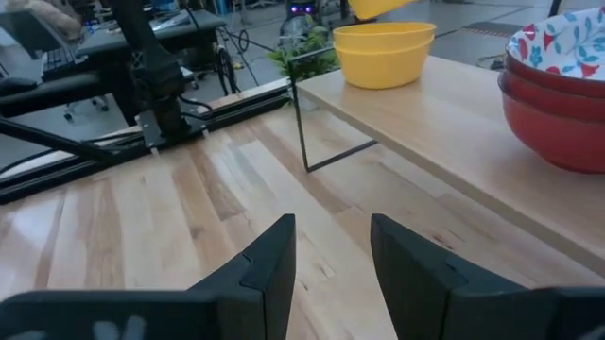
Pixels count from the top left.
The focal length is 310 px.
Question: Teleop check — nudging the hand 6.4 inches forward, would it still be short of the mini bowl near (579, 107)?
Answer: no

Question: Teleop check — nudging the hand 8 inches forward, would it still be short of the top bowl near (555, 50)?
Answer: no

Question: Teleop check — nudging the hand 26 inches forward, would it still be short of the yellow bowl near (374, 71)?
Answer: no

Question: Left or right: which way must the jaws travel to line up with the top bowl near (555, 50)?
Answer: The answer is right.

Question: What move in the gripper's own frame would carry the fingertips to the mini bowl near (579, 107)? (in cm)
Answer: Shift 13.4 centimeters to the right, 3.2 centimeters up and 6.7 centimeters forward.

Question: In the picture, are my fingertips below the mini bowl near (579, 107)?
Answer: Yes.

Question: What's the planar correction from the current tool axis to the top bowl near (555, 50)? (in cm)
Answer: To center the top bowl near (555, 50) on the tool axis, the gripper moves 17.6 centimeters to the right and 6.1 centimeters up.

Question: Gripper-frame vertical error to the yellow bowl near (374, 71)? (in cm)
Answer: Go 4.0 centimeters up.

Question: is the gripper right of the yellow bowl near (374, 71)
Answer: no

